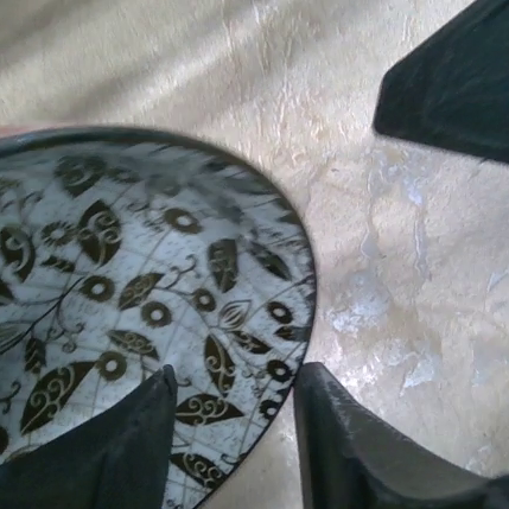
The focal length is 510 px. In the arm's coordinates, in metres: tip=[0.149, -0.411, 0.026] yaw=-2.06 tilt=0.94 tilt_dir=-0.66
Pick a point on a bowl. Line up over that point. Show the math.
Bowl: at (24, 312)
Spot straight below the gripper: (241, 373)
Gap right in the picture ≈ -0.058 m
Gap up in the picture ≈ 0.017 m
Picture right, in the arm's axes = (cos(yaw), sin(yaw)) = (cos(-2.06), sin(-2.06)) = (-0.470, -0.883)
Picture up, in the arm's axes = (-sin(yaw), cos(yaw)) = (0.883, -0.470)
Move = gap right * picture right + gap up * picture up = -0.058 * (-0.470, -0.883) + 0.017 * (0.883, -0.470) = (0.042, 0.043) m
New position = tip + move = (0.149, -0.411) + (0.042, 0.043) = (0.191, -0.368) m
Distance to move = sqrt(0.042^2 + 0.043^2) = 0.060 m
Already lined up (within 0.02 m)? 0.060 >= 0.02, so no
